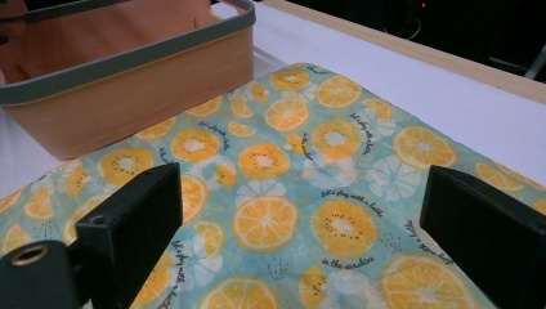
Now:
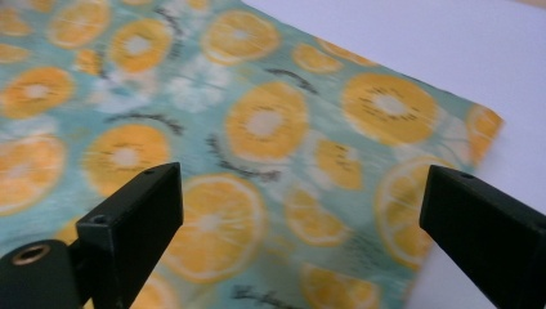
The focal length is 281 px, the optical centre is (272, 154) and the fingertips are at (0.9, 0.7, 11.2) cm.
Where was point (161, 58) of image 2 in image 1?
[356, 152]
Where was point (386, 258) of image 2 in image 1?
out of view
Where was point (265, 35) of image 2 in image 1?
[446, 150]
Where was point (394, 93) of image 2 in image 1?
out of view
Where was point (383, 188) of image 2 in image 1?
out of view
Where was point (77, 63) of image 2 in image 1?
[288, 144]
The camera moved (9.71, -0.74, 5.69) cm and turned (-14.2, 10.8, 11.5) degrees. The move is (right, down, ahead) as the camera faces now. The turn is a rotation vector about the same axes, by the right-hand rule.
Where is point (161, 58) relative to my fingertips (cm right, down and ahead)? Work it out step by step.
In image 1: (356, 152)
Lens distortion: small
With the camera's turn undone = (356, 152) rotated by (14.2, -10.8, -11.5) degrees = (294, 71)
Parallax in x = 294 − 161 = 133 px
Pixels from centre = 294 − 272 = 22 px
Depth = (focal length × move right − pixels from centre × move ahead) ÷ parallax = (281 × 9.71 − 22 × 5.69) ÷ 133 = (2728.51 − 125.18) ÷ 133 = 2603.33 ÷ 133 = 19.6 cm
Right of the camera = (x − centre x) × depth ÷ focal length = (161 − 272) × 19.6 ÷ 281 = -7.7 cm
Down from the camera = (y − centre y) × depth ÷ focal length = (58 − 154) × 19.6 ÷ 281 = -6.7 cm
Offset = (right, down, depth) − fingertips = (-7.7, -6.7, 19.6) − (0.9, 0.7, 11.2) = (-8.6, -7.4, 8.4) cm
Between the fingers? no
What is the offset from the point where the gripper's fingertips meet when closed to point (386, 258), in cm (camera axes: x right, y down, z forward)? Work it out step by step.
In image 1: out of view, so can't triangulate
Depth by eye ≈ 12.3 cm
Right of the camera = (x − centre x) × depth ÷ focal length = (386 − 272) × 12.3 ÷ 281 = 5.0 cm
Down from the camera = (y − centre y) × depth ÷ focal length = (258 − 154) × 12.3 ÷ 281 = 4.6 cm
Offset = (right, down, depth) − fingertips = (5.0, 4.6, 12.3) − (0.9, 0.7, 11.2) = (4.1, 3.9, 1.1) cm
Between the fingers? no
